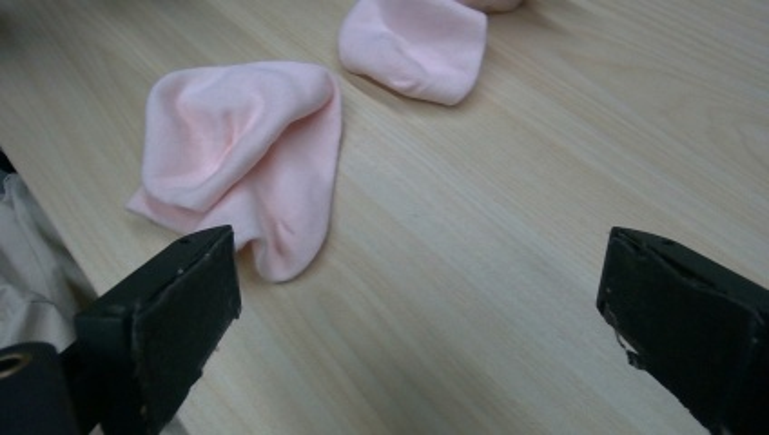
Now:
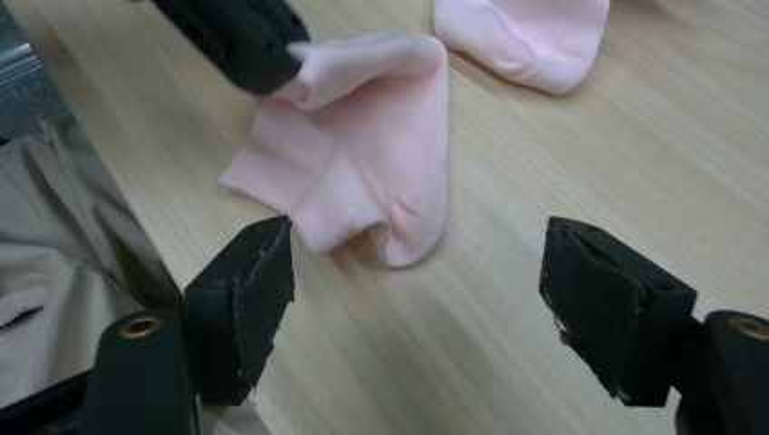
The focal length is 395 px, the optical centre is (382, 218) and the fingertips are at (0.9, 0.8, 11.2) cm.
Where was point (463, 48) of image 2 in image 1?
[364, 71]
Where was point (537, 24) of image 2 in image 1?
[431, 45]
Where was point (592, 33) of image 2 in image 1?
[475, 49]
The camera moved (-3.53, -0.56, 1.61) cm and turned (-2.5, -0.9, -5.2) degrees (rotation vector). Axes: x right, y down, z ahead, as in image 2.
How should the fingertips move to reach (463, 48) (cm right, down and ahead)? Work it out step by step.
In image 1: (364, 71)
Lens distortion: small
Without the rotation = (364, 71) rotated by (2.5, 0.9, 5.2) degrees = (384, 50)
Shift in x = 384 − 463 = -79 px
Pixels from centre = 384 − 382 = 2 px
Depth = (focal length × move right − pixels from centre × move ahead) / shift = (395 × (-3.53) − 2 × 1.61) / (-79) = (-1394.35 − 3.22) / (-79) = -1397.57 / (-79) = 17.7 cm
Right of the camera = (x − centre x) × depth / focal length = (463 − 382) × 17.7 / 395 = 3.6 cm
Down from the camera = (y − centre y) × depth / focal length = (48 − 218) × 17.7 / 395 = -7.6 cm
Offset = (right, down, depth) − fingertips = (3.6, -7.6, 17.7) − (0.9, 0.8, 11.2) = (2.7, -8.4, 6.5) cm
Would closing now pinch that exact spot? no
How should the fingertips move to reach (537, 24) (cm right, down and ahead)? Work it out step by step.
In image 1: (431, 45)
Lens distortion: small
Without the rotation = (431, 45) rotated by (2.5, 0.9, 5.2) degrees = (455, 29)
Shift in x = 455 − 537 = -82 px
Pixels from centre = 455 − 382 = 73 px
Depth = (focal length × move right − pixels from centre × move ahead) / shift = (395 × (-3.53) − 73 × 1.61) / (-82) = (-1394.35 − 117.53) / (-82) = -1511.88 / (-82) = 18.4 cm
Right of the camera = (x − centre x) × depth / focal length = (537 − 382) × 18.4 / 395 = 7.2 cm
Down from the camera = (y − centre y) × depth / focal length = (24 − 218) × 18.4 / 395 = -9.0 cm
Offset = (right, down, depth) − fingertips = (7.2, -9.0, 18.4) − (0.9, 0.8, 11.2) = (6.3, -9.8, 7.2) cm
Would closing now pinch that exact spot? no
